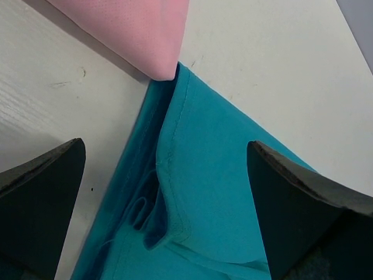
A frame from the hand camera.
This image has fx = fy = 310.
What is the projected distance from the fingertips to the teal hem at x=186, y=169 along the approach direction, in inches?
I'd say 1.0 inches.
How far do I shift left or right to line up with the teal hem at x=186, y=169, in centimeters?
1.2 centimeters to the right.
